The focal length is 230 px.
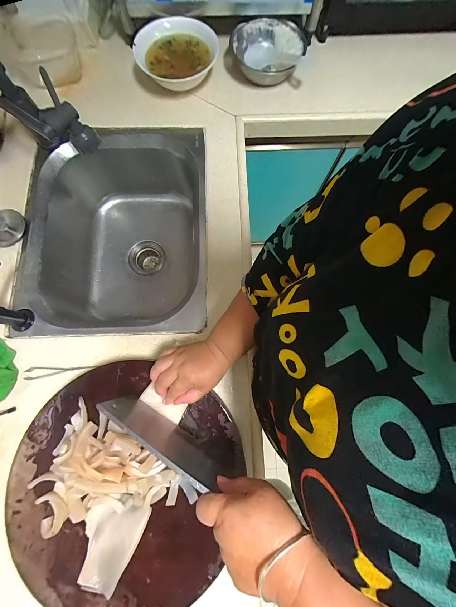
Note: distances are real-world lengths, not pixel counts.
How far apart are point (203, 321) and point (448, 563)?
402 millimetres

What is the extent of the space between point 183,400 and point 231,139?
588 mm

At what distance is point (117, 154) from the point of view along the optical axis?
0.613 metres

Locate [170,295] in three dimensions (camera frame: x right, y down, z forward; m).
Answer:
(-0.169, -0.024, 0.689)

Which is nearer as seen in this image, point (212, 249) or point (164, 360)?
point (164, 360)

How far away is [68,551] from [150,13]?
115.5 cm

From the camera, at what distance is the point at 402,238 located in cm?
15.5

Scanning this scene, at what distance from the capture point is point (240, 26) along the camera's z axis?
0.591 m

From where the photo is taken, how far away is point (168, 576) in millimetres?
347

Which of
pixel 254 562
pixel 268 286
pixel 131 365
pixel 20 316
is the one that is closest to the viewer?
pixel 254 562

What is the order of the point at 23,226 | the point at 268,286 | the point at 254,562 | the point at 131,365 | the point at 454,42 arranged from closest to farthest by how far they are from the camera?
the point at 254,562 → the point at 268,286 → the point at 131,365 → the point at 23,226 → the point at 454,42

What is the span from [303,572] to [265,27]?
1.023 meters

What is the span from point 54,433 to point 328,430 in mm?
433

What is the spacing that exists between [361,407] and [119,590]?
46.8cm

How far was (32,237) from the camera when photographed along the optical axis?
52.0 centimetres

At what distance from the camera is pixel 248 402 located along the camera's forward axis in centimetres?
43.7

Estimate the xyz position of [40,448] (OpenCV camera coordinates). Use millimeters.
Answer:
(-308, 238, 385)

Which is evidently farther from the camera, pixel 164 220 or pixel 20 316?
pixel 164 220

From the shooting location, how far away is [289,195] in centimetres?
88.3

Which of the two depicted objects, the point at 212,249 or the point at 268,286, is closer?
the point at 268,286

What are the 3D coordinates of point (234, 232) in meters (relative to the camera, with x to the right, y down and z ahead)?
(0.015, -0.156, 0.512)

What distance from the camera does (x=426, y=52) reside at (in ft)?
2.255

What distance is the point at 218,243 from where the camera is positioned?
50.2 centimetres
